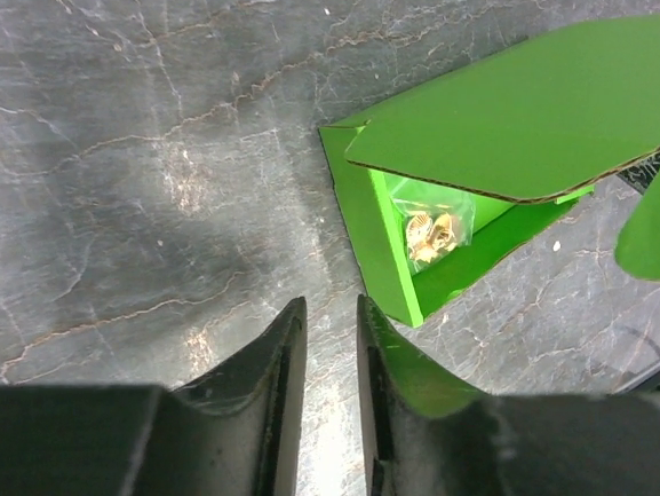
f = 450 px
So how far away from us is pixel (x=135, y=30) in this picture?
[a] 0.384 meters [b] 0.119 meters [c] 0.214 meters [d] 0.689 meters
b
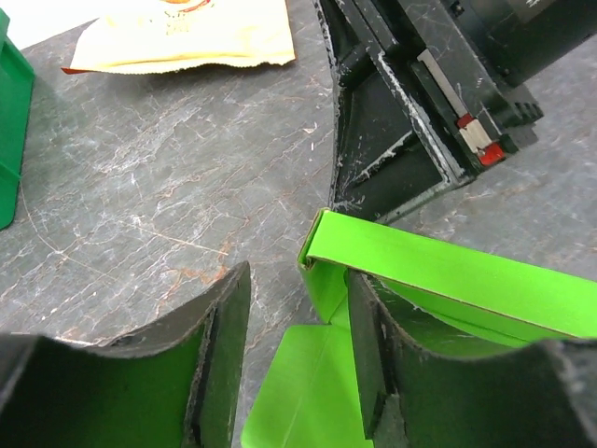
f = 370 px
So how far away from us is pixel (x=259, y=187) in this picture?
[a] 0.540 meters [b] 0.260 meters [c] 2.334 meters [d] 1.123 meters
b
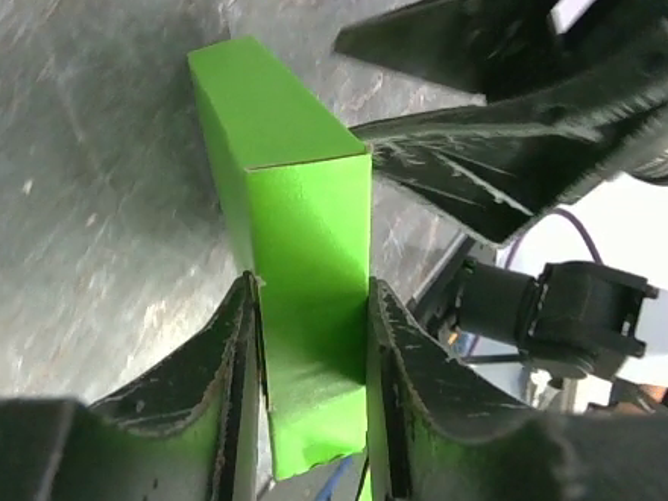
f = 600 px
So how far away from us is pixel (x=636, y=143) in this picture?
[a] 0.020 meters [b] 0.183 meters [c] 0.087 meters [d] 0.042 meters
b
